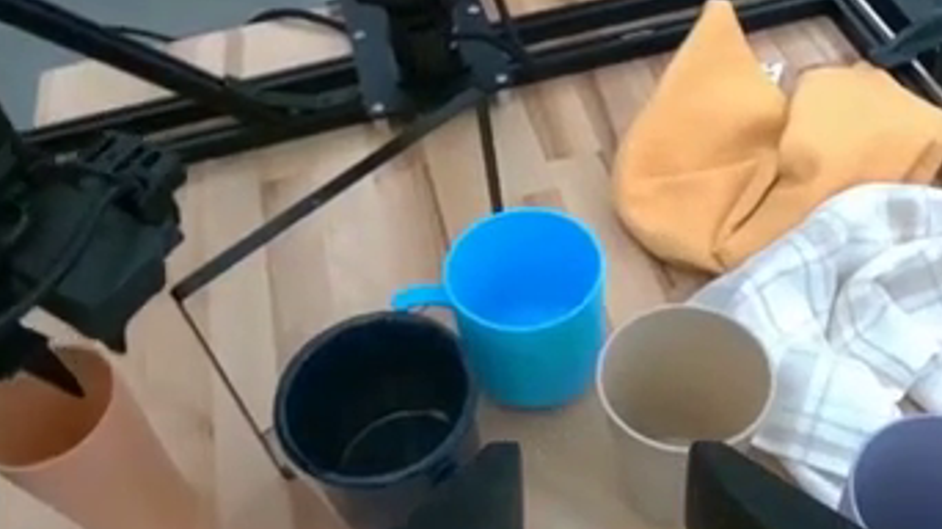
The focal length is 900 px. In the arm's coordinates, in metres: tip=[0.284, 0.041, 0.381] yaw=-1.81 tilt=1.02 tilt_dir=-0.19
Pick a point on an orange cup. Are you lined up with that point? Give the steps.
Orange cup: at (72, 453)
Where the gripper would land if it went straight down: below the picture
Offset right in the picture: about -0.262 m
Offset up in the picture: about 0.169 m
Picture right, in the arm's axes = (cos(yaw), sin(yaw)) = (cos(-1.81), sin(-1.81)) = (-0.237, -0.972)
Picture up, in the arm's axes = (-sin(yaw), cos(yaw)) = (0.972, -0.237)
Move = offset right * picture right + offset up * picture up = -0.262 * (-0.237, -0.972) + 0.169 * (0.972, -0.237) = (0.226, 0.215) m
New position = tip + move = (0.284, 0.041) + (0.226, 0.215) = (0.510, 0.256) m
Length of the move = sqrt(0.226^2 + 0.215^2) = 0.312 m
Lined up (within 0.02 m)? 0.312 >= 0.02, so no
